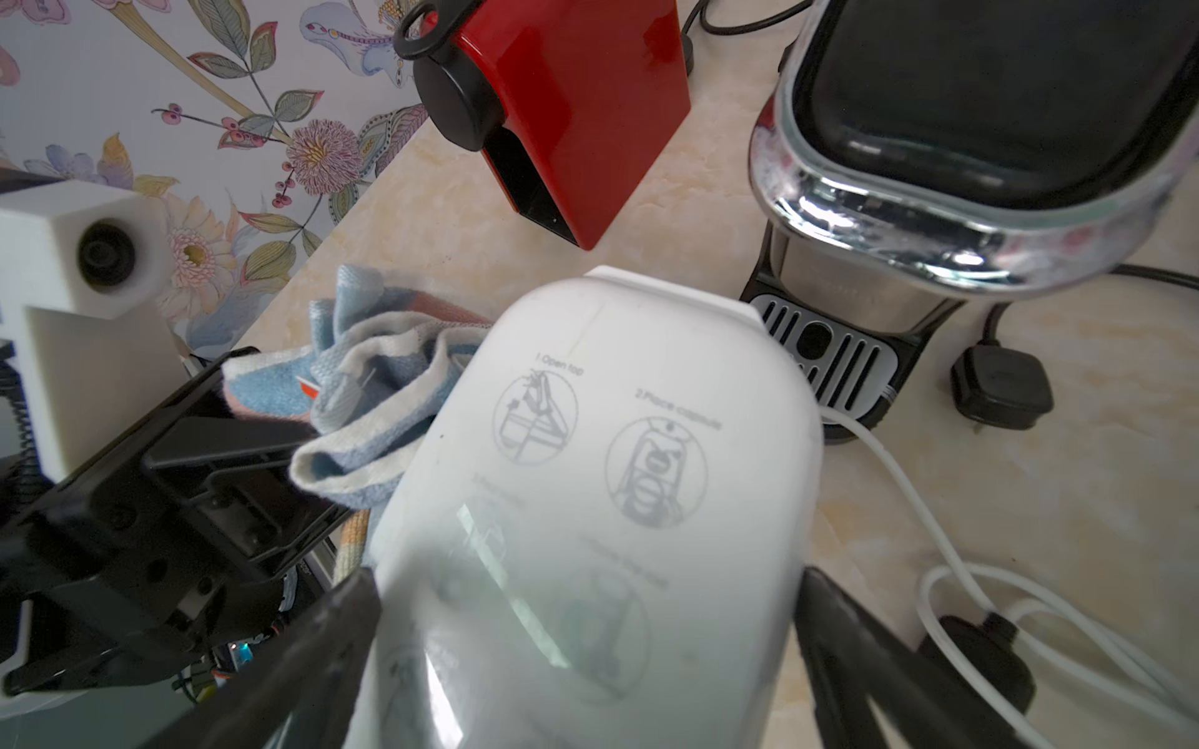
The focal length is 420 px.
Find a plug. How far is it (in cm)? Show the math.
Pixel: (996, 378)
Edge pixels: (988, 425), (1016, 350)
Span in pixels = √((1016 - 988)² + (425 - 350)²) = 80 px
Actual span ≈ 4.7 cm
Depth = focal length × actual span / span in pixels = 420 × 4.7 / 80 = 24.7 cm
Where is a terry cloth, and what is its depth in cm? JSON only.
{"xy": [368, 383], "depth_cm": 12.1}
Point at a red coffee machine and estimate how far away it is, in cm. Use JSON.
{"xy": [551, 84], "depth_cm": 28.6}
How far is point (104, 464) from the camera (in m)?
0.125
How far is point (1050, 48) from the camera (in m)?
0.103
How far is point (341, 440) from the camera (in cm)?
11.1
